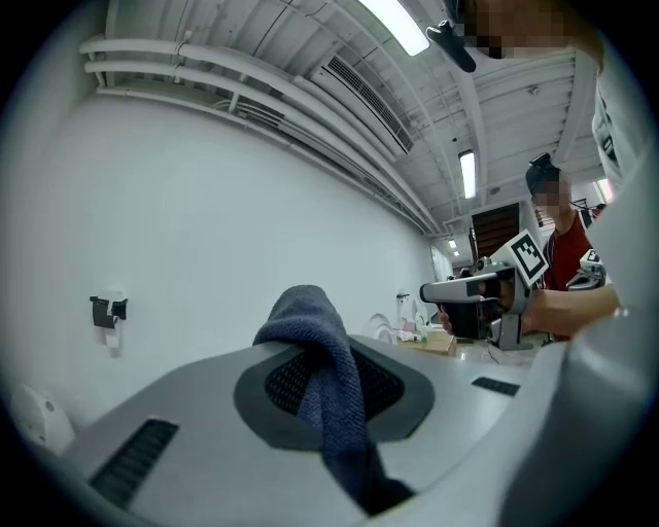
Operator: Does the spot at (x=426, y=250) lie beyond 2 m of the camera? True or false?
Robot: True.
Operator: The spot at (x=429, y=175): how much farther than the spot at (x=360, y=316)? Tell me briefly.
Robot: Estimated 0.57 m.
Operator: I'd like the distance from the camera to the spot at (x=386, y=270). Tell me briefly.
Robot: Roughly 2.09 m from the viewpoint.
